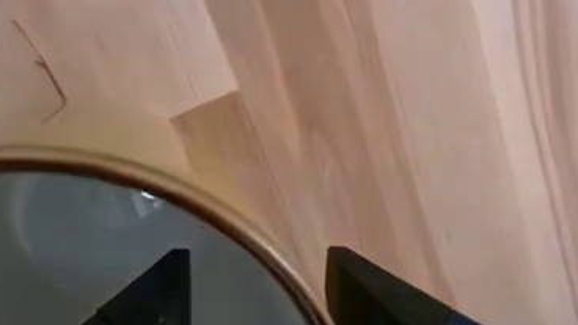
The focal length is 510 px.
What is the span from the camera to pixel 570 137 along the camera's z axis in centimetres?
21.5

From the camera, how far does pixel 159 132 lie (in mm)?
174

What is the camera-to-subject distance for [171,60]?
6.69 inches

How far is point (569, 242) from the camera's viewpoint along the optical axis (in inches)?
8.94

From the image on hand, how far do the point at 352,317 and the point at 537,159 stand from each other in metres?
0.15

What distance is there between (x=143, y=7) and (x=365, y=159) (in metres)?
0.10

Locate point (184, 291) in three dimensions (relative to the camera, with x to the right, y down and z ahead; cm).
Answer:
(-1.8, 2.2, 8.5)

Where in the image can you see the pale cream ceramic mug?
[0,291]

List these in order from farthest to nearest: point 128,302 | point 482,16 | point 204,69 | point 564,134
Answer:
point 564,134 > point 482,16 > point 204,69 > point 128,302

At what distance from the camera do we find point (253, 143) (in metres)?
0.18

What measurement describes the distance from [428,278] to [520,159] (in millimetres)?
59

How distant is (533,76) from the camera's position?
20.4 cm

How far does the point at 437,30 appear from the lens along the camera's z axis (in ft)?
0.63

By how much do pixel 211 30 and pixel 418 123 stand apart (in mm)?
83

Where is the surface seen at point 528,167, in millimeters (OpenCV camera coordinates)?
(92, 2, 214)

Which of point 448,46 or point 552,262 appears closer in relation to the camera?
point 448,46

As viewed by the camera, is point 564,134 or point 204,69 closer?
point 204,69

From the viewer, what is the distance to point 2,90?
0.16 m
